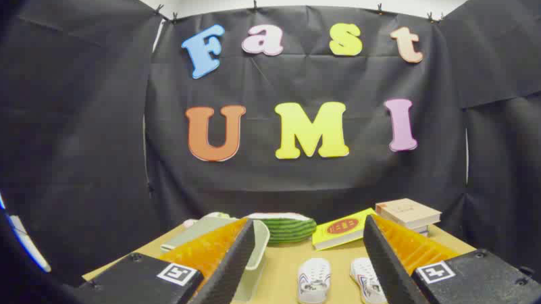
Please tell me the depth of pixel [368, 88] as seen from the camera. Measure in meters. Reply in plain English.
The estimated depth of pixel [368, 88] from the camera is 0.999 metres.
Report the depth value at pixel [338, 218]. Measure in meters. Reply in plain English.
In camera coordinates, pixel [338, 218] has a depth of 0.991 metres.
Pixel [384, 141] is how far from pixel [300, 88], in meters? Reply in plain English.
The distance separating pixel [300, 88] and pixel [384, 141] is roughly 0.527 metres.
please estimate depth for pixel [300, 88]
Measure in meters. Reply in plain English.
In camera coordinates, pixel [300, 88] has a depth of 1.055 metres.
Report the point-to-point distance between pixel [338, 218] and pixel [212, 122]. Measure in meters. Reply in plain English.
The actual distance between pixel [338, 218] and pixel [212, 122] is close to 0.842 metres.
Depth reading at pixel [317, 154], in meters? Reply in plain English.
Pixel [317, 154] appears at a camera distance of 1.022 metres.
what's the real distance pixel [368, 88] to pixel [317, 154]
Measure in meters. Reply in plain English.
The direct distance between pixel [368, 88] and pixel [317, 154] works out to 0.478 metres.
